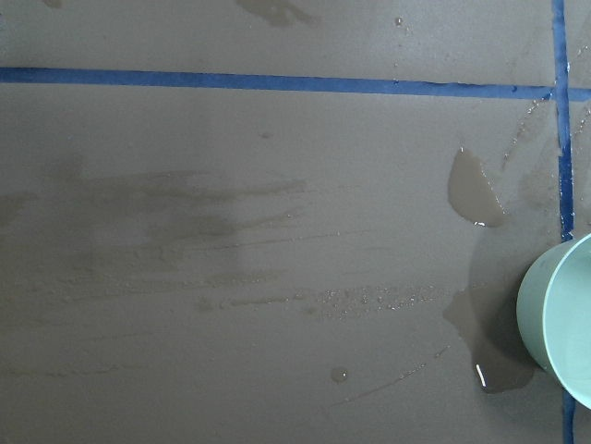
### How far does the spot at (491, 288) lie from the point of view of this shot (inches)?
12.0 inches.

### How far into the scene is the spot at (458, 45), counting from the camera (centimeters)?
30.9 centimeters.

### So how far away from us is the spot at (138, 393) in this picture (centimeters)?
27.6 centimeters.

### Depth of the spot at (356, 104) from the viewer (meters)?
0.299 meters.

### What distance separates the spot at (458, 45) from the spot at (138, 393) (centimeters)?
32.4 centimeters.

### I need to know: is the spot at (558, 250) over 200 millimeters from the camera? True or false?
True.

